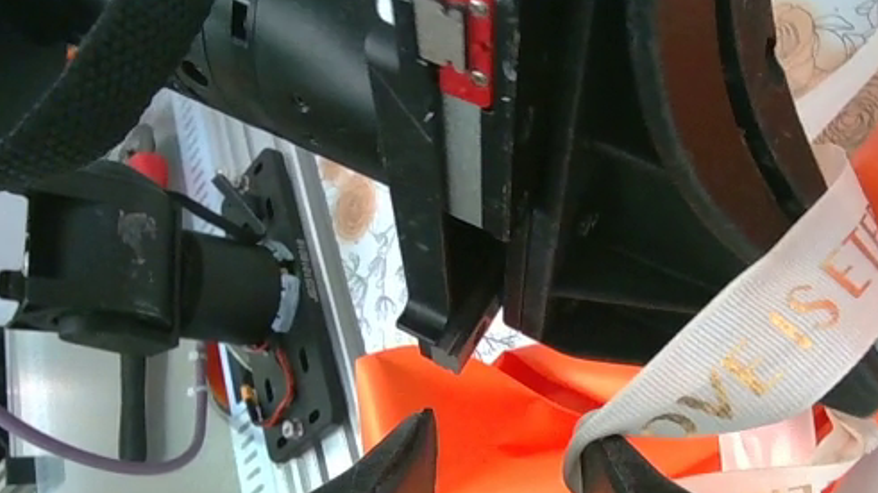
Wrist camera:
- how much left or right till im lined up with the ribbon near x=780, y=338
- Around 4.7 cm to the right.
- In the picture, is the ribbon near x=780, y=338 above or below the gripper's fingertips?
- In the picture, the ribbon near x=780, y=338 is above the gripper's fingertips.
